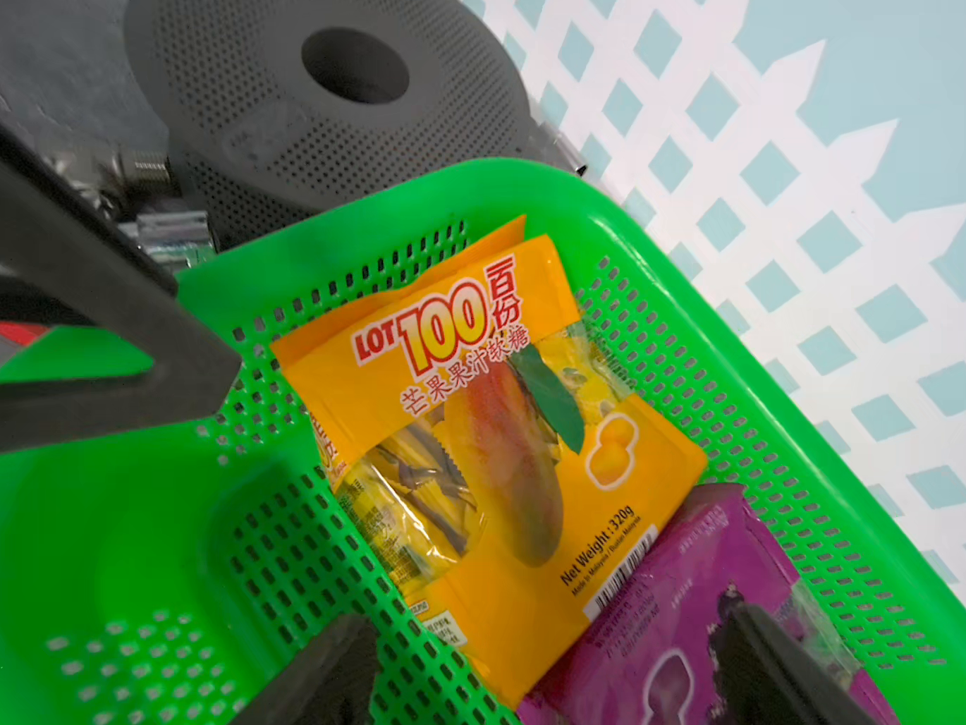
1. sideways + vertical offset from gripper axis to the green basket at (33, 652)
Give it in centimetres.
left by 14.4 and down by 3.4
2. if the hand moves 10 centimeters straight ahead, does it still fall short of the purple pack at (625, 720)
nope
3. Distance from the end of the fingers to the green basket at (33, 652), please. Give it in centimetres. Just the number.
15.0
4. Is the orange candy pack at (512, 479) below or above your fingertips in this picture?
above
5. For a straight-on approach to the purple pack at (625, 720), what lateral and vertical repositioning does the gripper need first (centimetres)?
right by 2.9 and down by 9.9
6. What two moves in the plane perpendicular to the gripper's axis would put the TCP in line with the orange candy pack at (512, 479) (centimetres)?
left by 1.6 and down by 3.6
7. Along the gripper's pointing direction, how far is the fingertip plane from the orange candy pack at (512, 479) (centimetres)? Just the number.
10.0
